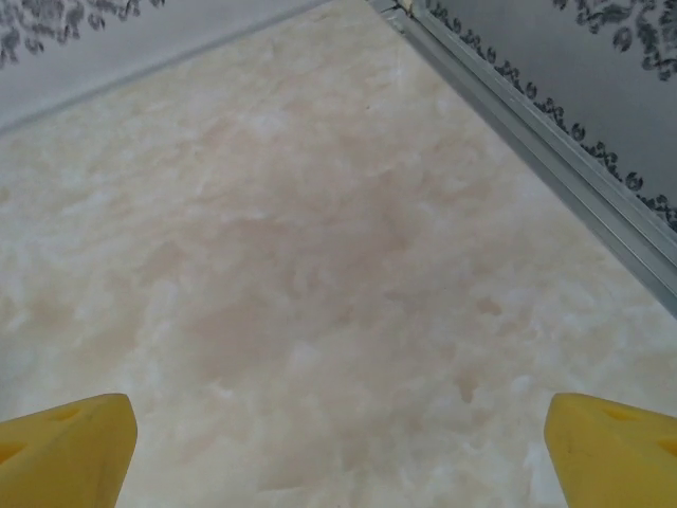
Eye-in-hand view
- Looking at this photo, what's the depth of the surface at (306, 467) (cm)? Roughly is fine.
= 21
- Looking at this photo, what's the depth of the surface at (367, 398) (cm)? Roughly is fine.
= 22
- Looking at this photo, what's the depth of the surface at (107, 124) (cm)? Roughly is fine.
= 37
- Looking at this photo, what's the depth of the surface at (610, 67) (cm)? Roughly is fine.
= 28
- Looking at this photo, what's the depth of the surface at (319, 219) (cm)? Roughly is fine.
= 28
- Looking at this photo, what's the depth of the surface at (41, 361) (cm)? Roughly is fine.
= 26
